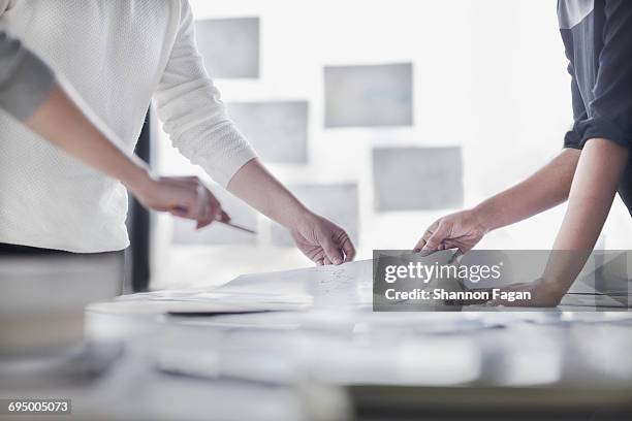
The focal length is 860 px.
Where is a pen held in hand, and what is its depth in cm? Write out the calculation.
Position in the image: (221, 220)
Opposite edges: (176, 206), (256, 231)
Size in pixels = sqrt((256 - 176)^2 + (231 - 206)^2) = 84 px
Physical size: about 12.8 cm
Distance = focal length * physical size / size in pixels = 860 * 12.8 / 84 = 131.0 cm
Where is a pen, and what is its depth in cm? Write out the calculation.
Position in the image: (238, 226)
Opposite edges: (217, 220), (256, 232)
Size in pixels = sqrt((256 - 217)^2 + (232 - 220)^2) = 41 px
Physical size: about 6.6 cm
Distance = focal length * physical size / size in pixels = 860 * 6.6 / 41 = 138.4 cm
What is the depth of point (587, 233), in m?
1.565
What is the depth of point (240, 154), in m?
1.802
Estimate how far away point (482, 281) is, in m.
1.463
